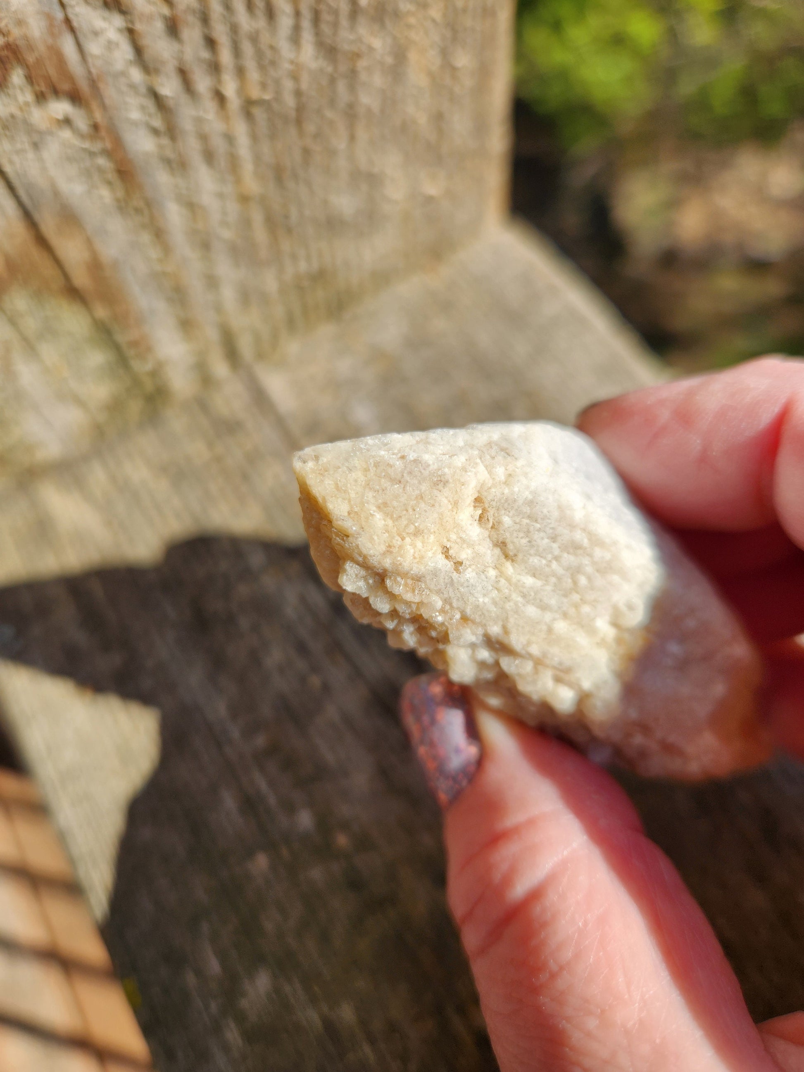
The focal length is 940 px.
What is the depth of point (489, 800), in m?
0.10
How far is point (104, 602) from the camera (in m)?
0.11
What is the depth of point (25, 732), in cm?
10.5
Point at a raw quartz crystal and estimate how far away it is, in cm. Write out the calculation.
Pixel: (538, 588)
Edge pixels: (310, 447), (767, 746)
Span in pixels = √((767 − 310)² + (746 − 447)²) = 546 px
True span ≈ 5.4 cm
Distance = focal length × true span ÷ span in pixels = 940 × 5.4 ÷ 546 = 9.3 cm
